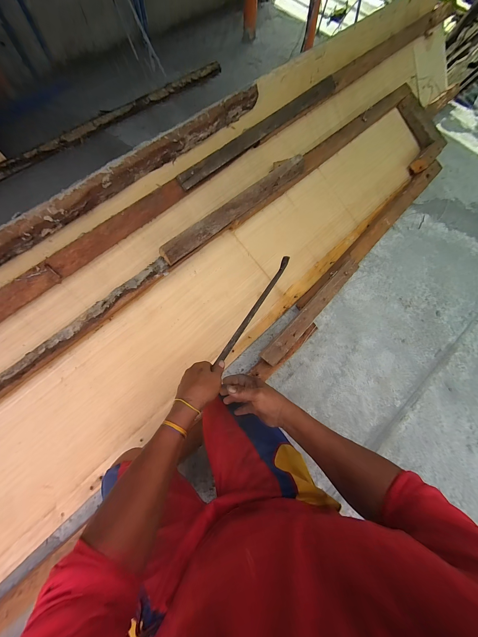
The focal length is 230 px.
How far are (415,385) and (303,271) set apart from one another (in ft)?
1.88

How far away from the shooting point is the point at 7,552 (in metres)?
0.62

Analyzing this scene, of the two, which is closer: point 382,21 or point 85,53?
point 382,21

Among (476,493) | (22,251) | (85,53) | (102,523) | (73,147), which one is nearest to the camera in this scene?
(102,523)

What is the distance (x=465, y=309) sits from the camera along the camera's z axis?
943mm

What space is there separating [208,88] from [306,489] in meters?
2.24

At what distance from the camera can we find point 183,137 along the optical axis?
697mm

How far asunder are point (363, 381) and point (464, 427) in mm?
346

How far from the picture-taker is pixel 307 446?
408mm

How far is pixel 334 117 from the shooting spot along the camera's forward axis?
3.539ft

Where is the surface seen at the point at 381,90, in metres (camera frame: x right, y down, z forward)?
(0.735, -1.182, 1.184)

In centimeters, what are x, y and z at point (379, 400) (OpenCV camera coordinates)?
(48.6, 28.2, 79.0)

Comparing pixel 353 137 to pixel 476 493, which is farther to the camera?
pixel 353 137

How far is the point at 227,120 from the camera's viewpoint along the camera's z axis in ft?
2.59

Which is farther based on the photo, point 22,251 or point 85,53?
point 85,53

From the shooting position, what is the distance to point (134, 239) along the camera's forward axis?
0.71 m

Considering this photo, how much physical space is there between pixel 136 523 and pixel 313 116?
4.699 ft

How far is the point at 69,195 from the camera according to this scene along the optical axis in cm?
58.6

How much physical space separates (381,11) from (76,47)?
175.2cm

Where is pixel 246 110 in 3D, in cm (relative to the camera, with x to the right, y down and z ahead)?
(2.7, -74.0, 81.4)

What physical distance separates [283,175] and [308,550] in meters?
0.94

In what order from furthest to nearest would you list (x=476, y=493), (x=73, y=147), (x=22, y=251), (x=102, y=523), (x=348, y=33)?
(x=73, y=147)
(x=348, y=33)
(x=476, y=493)
(x=22, y=251)
(x=102, y=523)

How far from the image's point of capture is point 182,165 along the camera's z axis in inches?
30.31
